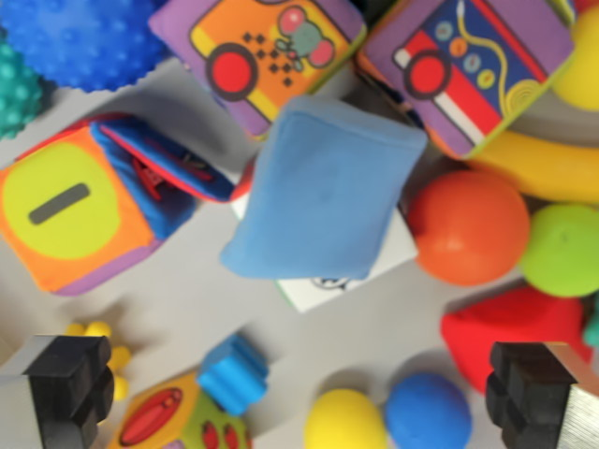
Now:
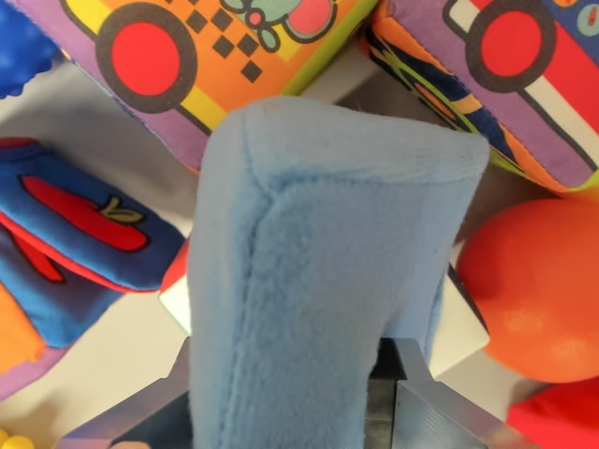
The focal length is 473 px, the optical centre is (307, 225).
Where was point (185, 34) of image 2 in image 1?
[254, 60]
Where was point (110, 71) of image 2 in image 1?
[211, 78]
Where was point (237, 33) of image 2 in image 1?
[282, 61]
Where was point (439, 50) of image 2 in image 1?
[389, 76]
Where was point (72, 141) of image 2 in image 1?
[157, 117]
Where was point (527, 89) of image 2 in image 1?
[436, 99]
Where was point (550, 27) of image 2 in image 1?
[449, 67]
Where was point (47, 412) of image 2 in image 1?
[116, 311]
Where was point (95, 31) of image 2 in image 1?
[206, 56]
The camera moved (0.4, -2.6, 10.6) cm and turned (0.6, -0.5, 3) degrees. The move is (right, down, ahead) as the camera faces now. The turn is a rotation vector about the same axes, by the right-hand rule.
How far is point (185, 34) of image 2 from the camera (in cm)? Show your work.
Same point in image 1: (254, 60)
Lens distortion: small
Without the rotation = (254, 60) rotated by (-0.6, 0.5, -3) degrees = (250, 69)
Shift in x = 250 − 185 = 65 px
Pixels from centre = 250 − 307 = -57 px
Depth = (focal length × move right − pixels from centre × move ahead) ÷ shift = (473 × 0.4 − (-57) × 10.6) ÷ 65 = (189.2 − (-604.2)) ÷ 65 = 793.4 ÷ 65 = 12.2 cm
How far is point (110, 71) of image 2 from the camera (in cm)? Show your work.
Same point in image 1: (211, 78)
Lens distortion: small
Without the rotation = (211, 78) rotated by (-0.6, 0.5, -3) degrees = (208, 89)
Shift in x = 208 − 110 = 98 px
Pixels from centre = 208 − 307 = -99 px
Depth = (focal length × move right − pixels from centre × move ahead) ÷ shift = (473 × 0.4 − (-99) × 10.6) ÷ 98 = (189.2 − (-1049.4)) ÷ 98 = 1238.6 ÷ 98 = 12.6 cm
